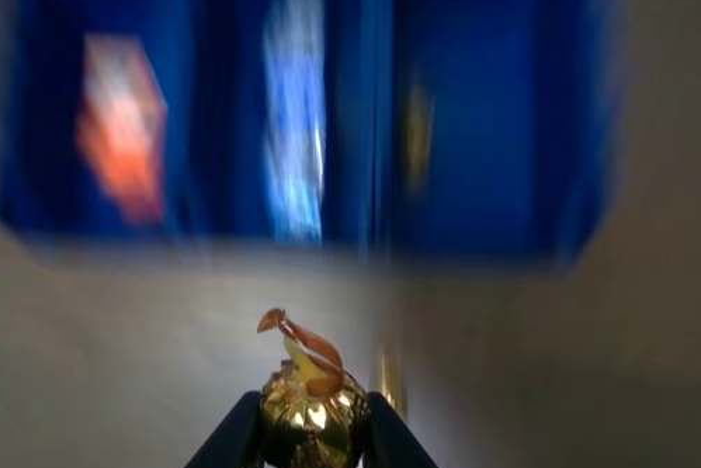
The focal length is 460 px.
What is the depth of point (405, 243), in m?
0.287
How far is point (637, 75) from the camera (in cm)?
28.7
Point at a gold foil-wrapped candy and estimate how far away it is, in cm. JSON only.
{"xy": [313, 395], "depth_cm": 8.0}
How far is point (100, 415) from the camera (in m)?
0.309
